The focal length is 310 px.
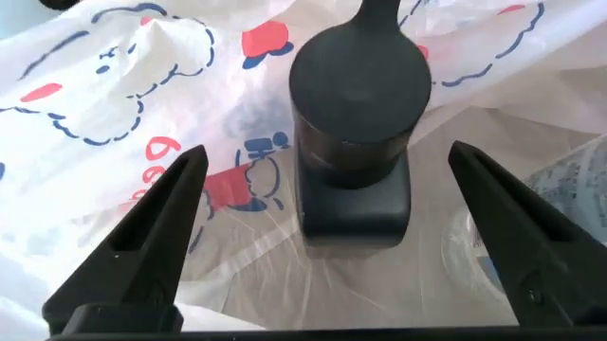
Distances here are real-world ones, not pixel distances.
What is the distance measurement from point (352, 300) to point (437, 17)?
15.9cm

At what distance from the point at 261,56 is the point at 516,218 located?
13.2 centimetres

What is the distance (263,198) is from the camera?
19.9 cm

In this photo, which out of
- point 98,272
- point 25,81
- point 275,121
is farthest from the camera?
point 275,121

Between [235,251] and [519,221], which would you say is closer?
[519,221]

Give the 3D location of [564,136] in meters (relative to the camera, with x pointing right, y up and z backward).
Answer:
(0.167, 0.021, -0.193)

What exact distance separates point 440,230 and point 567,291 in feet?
0.400

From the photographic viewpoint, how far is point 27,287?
0.485ft

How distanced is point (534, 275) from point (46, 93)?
0.512ft

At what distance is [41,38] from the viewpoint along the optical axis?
0.088 meters

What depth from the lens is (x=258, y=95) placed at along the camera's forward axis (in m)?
0.174

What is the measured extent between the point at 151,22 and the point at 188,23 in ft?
0.050

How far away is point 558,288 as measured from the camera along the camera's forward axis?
2.67 inches

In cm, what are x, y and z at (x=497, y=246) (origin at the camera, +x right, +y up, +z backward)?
(5.9, -2.3, -9.2)

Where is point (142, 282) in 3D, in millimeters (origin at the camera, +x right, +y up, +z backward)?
(-37, -27, -73)

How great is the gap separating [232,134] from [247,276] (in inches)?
3.33

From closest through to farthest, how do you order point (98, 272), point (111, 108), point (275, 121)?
point (98, 272) → point (111, 108) → point (275, 121)

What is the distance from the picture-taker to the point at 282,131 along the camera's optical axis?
7.28 inches

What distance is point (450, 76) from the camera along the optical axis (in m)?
0.164

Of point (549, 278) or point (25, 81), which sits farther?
point (25, 81)

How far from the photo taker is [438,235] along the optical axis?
0.184 metres

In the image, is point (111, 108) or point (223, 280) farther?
point (223, 280)

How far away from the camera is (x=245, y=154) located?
0.628 ft
